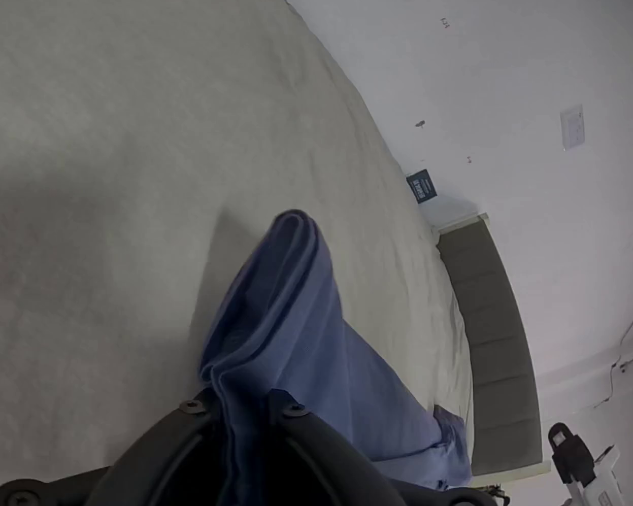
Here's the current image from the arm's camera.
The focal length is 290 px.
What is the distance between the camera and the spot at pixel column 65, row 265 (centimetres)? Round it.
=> 6
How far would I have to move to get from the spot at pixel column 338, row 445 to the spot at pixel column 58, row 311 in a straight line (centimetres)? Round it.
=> 9
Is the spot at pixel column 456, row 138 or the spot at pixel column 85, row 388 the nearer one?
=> spot at pixel column 85, row 388
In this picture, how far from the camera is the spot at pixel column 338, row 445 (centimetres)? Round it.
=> 7
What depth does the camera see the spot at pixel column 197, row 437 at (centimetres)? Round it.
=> 6
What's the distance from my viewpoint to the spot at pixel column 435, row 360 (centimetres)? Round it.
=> 59
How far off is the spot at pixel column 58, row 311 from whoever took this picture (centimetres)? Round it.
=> 6
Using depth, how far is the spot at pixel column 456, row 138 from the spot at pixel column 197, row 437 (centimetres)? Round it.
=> 138
